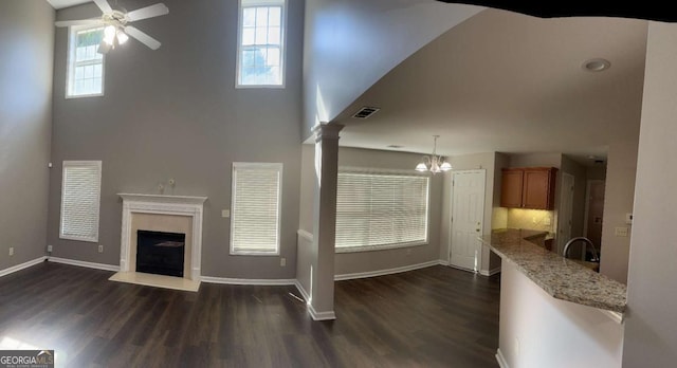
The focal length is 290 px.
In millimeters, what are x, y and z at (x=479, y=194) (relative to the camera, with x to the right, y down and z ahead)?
(2943, 209, 6051)

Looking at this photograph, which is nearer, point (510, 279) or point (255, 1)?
point (510, 279)

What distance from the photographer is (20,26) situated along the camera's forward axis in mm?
5141

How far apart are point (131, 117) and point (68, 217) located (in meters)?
2.44

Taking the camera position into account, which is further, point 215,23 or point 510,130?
point 215,23

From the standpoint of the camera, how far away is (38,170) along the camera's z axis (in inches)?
221

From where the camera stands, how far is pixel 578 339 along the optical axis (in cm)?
158

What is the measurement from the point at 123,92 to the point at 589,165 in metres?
10.3

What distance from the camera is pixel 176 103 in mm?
5324

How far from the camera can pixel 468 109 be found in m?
2.70

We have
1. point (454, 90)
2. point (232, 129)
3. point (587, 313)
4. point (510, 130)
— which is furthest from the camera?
point (232, 129)

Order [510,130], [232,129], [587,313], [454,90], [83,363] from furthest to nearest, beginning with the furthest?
[232,129] → [510,130] → [83,363] → [454,90] → [587,313]

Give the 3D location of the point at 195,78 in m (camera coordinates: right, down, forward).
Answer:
(-2.62, -1.92, 5.31)

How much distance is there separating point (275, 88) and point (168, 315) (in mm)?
3913

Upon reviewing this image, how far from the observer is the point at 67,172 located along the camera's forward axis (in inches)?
227

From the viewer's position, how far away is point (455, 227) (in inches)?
254

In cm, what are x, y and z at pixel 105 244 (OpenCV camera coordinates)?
(-446, 116, 555)

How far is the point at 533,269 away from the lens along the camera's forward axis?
172 centimetres

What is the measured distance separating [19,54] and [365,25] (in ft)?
21.5

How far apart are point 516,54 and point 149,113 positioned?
5.91 m

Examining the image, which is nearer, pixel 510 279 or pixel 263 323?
pixel 510 279

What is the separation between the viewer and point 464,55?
1.65m

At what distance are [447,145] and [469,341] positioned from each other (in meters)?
3.05
